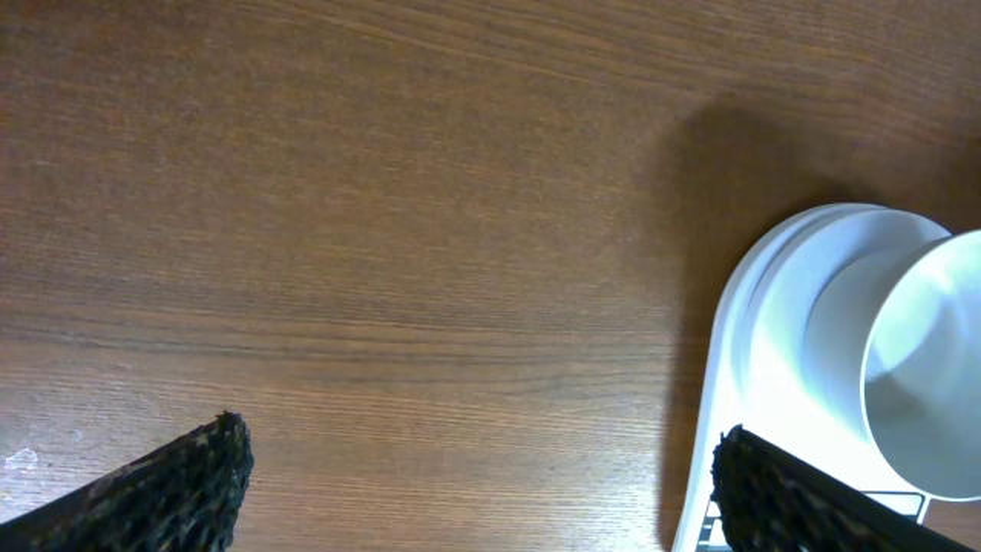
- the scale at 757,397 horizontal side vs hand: right
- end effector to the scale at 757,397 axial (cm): 13.3
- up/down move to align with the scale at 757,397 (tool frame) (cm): down: 9.8
